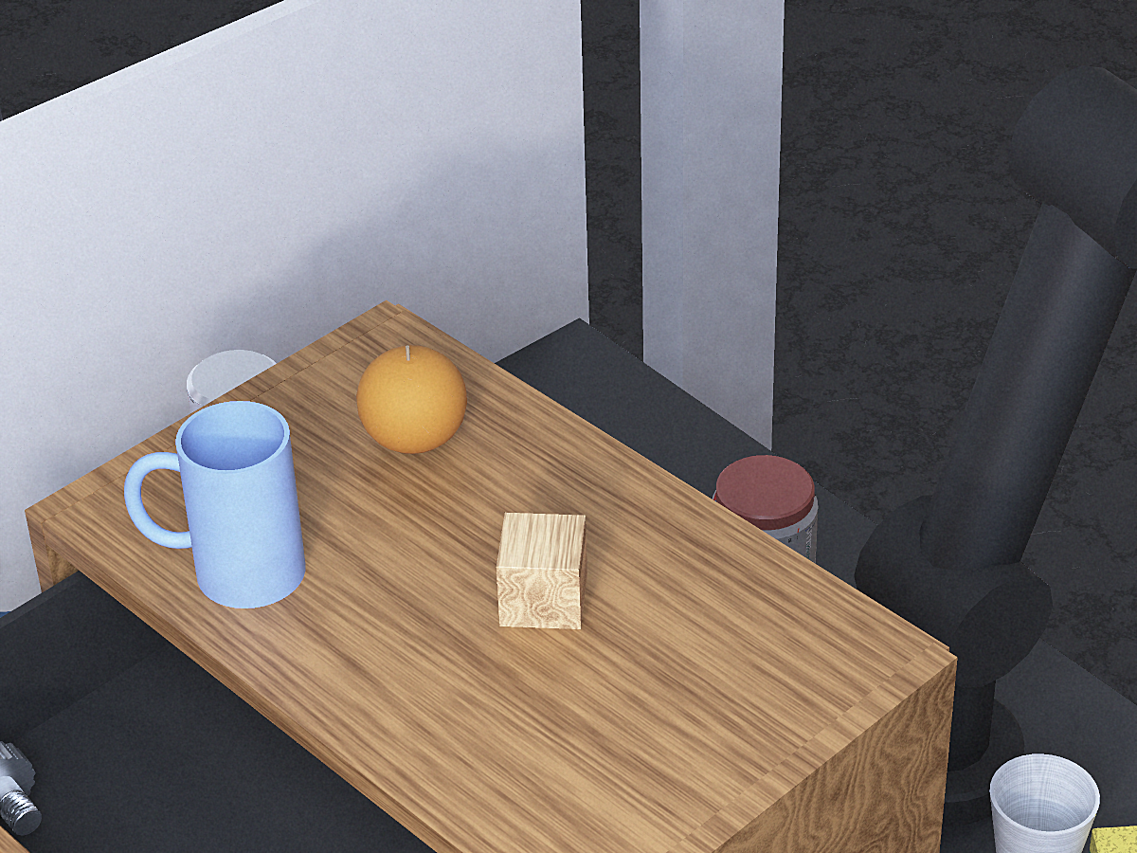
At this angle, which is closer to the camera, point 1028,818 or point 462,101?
point 1028,818

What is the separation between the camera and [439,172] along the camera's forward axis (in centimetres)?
230.5

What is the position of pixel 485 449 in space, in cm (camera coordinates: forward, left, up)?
(170.4, 5.3, -1.5)

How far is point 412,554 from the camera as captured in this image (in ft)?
5.343

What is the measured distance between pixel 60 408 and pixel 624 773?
32.42 inches

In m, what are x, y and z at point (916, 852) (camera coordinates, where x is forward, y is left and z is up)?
(1.630, -0.213, -0.260)

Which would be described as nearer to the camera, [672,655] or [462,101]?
[672,655]

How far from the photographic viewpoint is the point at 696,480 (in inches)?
92.17

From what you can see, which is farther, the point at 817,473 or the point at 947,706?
the point at 817,473

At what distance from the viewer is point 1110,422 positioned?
3.786 metres

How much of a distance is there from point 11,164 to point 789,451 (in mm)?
1918

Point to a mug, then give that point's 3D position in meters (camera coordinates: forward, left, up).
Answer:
(232, 505), at (1.544, 0.195, -0.046)

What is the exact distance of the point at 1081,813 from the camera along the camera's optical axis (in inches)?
77.26

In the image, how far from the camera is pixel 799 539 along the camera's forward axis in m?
2.106

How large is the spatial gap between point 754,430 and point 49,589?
1742 millimetres

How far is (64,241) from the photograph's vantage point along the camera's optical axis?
6.780ft

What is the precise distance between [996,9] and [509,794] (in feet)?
11.204

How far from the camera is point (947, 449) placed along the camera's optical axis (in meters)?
3.749
